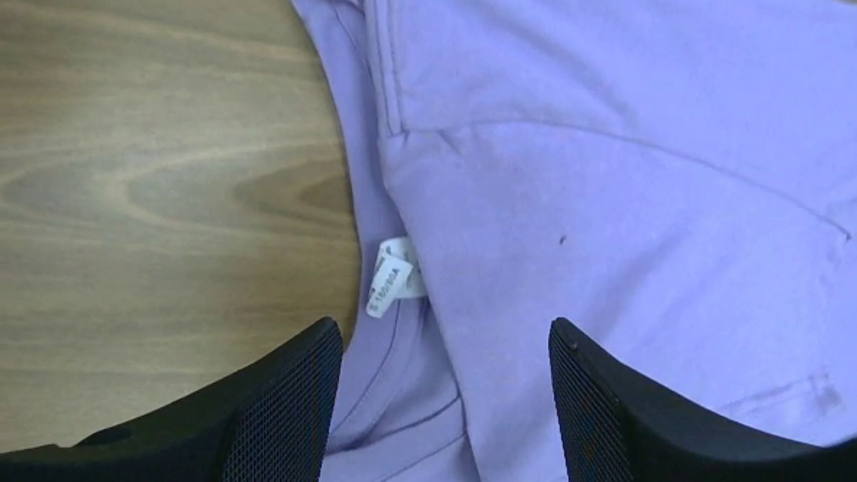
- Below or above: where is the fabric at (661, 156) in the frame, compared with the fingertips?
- Above.
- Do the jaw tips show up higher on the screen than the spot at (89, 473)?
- Yes.
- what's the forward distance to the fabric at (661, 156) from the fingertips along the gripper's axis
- 113mm.
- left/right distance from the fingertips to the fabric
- 94mm to the right.
